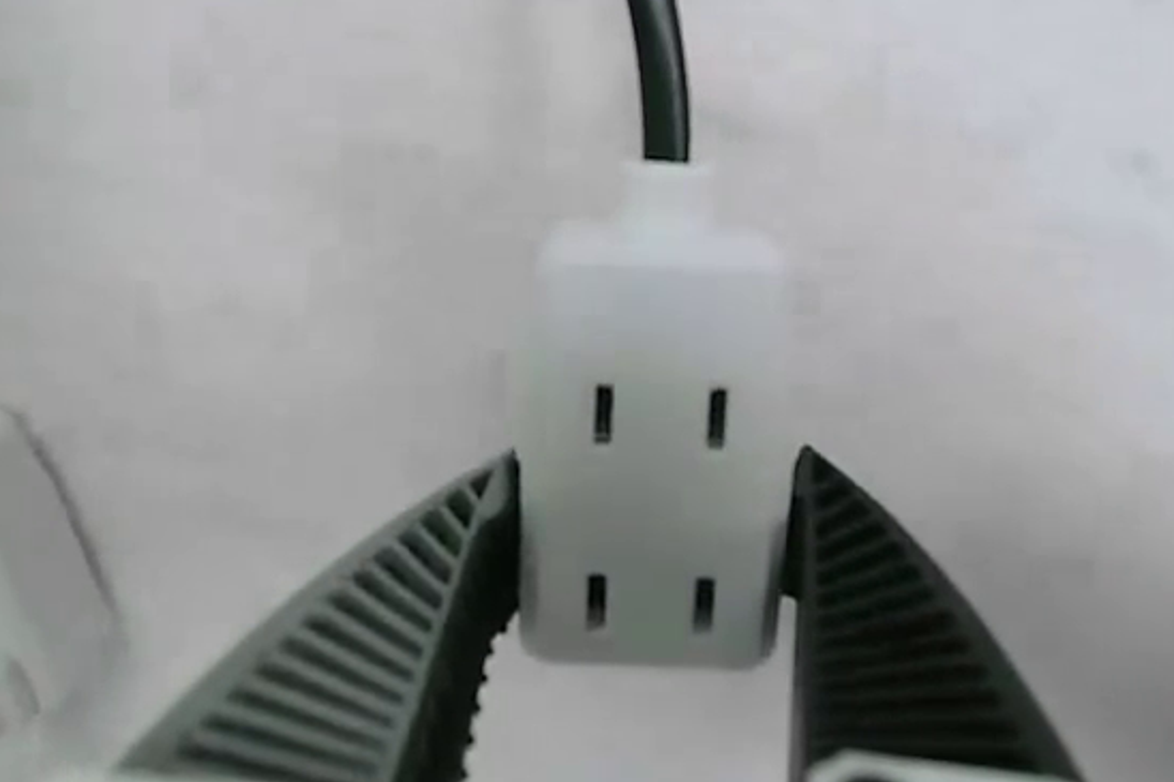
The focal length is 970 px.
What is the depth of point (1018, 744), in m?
0.081
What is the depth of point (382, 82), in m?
0.133
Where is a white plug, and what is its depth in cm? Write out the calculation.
Position in the image: (654, 438)
Edges: (654, 163), (654, 663)
Span in pixels = 663 - 163 = 500 px
Actual span: about 5.9 cm
Distance from the camera = focal length * actual span / span in pixels = 970 * 5.9 / 500 = 11.4 cm
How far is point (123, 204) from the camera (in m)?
0.141
